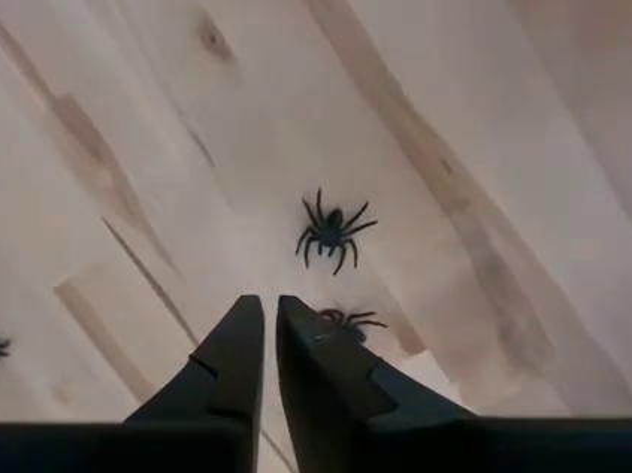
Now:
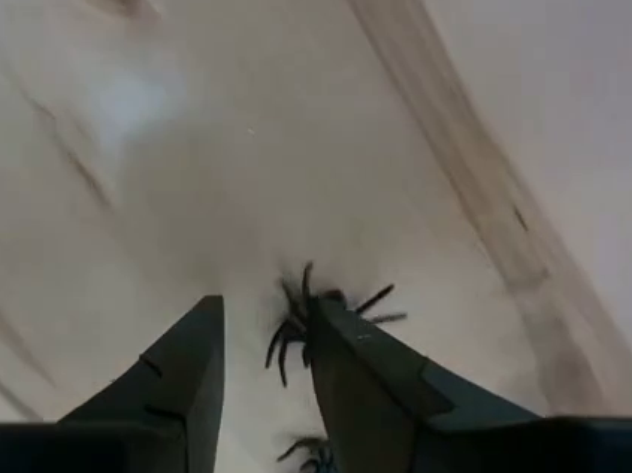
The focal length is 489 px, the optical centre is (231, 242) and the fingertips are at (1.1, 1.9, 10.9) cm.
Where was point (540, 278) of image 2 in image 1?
[464, 205]
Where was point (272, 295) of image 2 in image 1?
[299, 208]
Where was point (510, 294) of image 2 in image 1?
[445, 215]
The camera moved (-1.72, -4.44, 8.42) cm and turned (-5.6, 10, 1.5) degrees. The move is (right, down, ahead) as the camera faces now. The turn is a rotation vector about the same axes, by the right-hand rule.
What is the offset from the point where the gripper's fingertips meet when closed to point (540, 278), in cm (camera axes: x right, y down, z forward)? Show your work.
Same point in image 1: (464, 205)
Lens distortion: small
Corrected for the turn = (464, 205) rotated by (5.6, -10, -1.5) degrees = (367, 156)
Disparity in x = 367 - 540 = -173 px
Pixels from centre = 367 - 231 = 136 px
Depth = (focal length × move right - pixels from centre × move ahead) / disparity = (489 × (-1.72) - 136 × 8.42) / (-173) = (-841.08 - 1145.12) / (-173) = -1986.2 / (-173) = 11.5 cm
Right of the camera = (x - centre x) × depth / focal length = (540 - 231) × 11.5 / 489 = 7.3 cm
Down from the camera = (y - centre y) × depth / focal length = (278 - 242) × 11.5 / 489 = 0.8 cm
Offset = (right, down, depth) - fingertips = (7.3, 0.8, 11.5) - (1.1, 1.9, 10.9) = (6.2, -1.1, 0.6) cm
Between the fingers? no
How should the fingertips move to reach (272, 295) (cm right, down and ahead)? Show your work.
Same point in image 1: (299, 208)
Lens distortion: small
Corrected for the turn = (299, 208) rotated by (5.6, -10, -1.5) degrees = (212, 159)
Disparity in y = 159 - 295 = -136 px
Pixels from centre = 159 - 242 = -83 px
Depth = (focal length × move down - pixels from centre × move ahead) / disparity = (489 × (-4.44) - (-83) × 8.42) / (-136) = (-2171.16 - (-698.86)) / (-136) = -1472.3 / (-136) = 10.8 cm
Right of the camera = (x - centre x) × depth / focal length = (272 - 231) × 10.8 / 489 = 0.9 cm
Down from the camera = (y - centre y) × depth / focal length = (295 - 242) × 10.8 / 489 = 1.2 cm
Offset = (right, down, depth) - fingertips = (0.9, 1.2, 10.8) - (1.1, 1.9, 10.9) = (-0.2, -0.7, -0.1) cm
Between the fingers? yes
